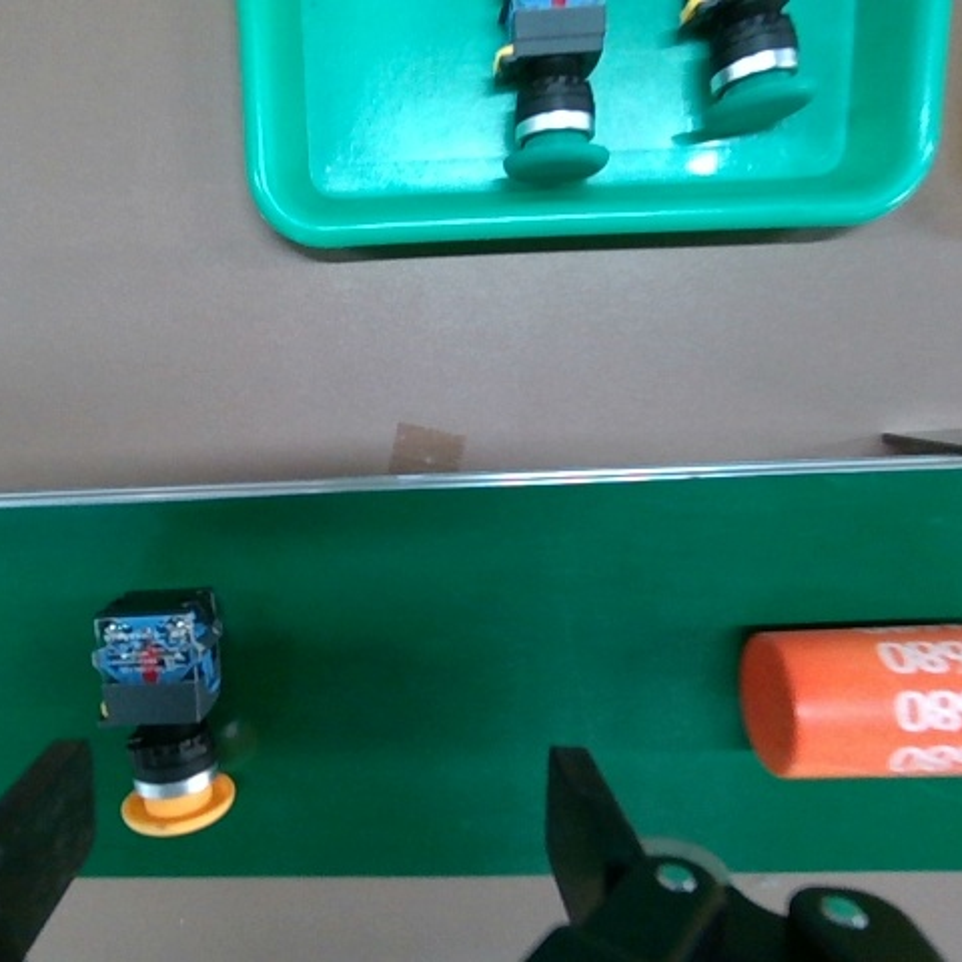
What is the remaining forward travel for the fingers to reach the button near <163, 696>?
=> about 82 mm
